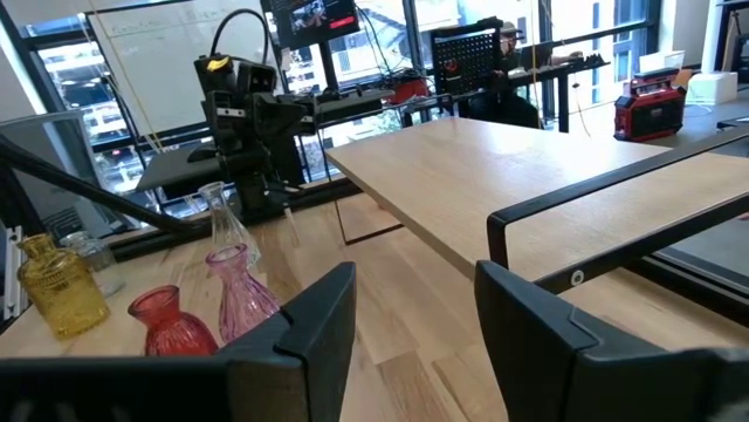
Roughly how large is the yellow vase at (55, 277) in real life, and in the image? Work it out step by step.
Actual size ≈ 13.0 cm
Edge pixels: (31, 237), (86, 330)
Apparent size = √((86 - 31)² + (330 - 237)²) = 108 px
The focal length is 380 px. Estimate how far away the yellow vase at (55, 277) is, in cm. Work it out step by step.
Distance from the camera = focal length · actual size / apparent size = 380 · 13.0 / 108 = 45.7 cm
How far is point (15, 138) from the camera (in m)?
1.358
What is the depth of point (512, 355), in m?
0.082
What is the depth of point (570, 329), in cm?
6.6
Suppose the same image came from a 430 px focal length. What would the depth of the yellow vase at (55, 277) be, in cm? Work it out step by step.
Distance from the camera = focal length · actual size / apparent size = 430 · 13.0 / 108 = 51.8 cm
